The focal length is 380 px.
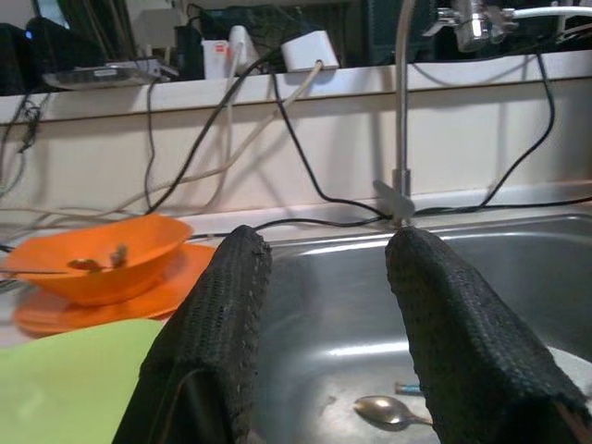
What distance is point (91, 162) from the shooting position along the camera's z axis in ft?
1.84

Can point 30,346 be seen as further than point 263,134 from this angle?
No

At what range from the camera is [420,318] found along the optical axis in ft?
0.27

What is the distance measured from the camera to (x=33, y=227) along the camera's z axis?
57.7cm

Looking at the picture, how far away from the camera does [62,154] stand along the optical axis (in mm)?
558

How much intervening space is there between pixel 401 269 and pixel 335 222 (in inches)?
19.54

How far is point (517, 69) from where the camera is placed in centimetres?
53.7

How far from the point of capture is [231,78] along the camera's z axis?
1.668 feet

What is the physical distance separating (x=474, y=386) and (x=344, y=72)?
52.1 centimetres

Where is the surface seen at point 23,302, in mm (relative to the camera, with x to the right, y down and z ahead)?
(-308, 91, 413)

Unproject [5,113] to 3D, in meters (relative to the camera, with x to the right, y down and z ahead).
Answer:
(-0.413, -0.152, 0.520)

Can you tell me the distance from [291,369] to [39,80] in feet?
1.86

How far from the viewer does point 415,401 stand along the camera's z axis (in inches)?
18.41

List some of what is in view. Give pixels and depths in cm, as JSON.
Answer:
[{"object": "spoon", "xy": [388, 411], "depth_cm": 45.8}]

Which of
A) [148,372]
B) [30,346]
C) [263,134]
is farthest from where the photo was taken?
[263,134]

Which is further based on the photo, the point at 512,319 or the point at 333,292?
the point at 333,292

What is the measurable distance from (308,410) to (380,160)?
1.234ft

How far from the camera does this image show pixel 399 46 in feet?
1.58
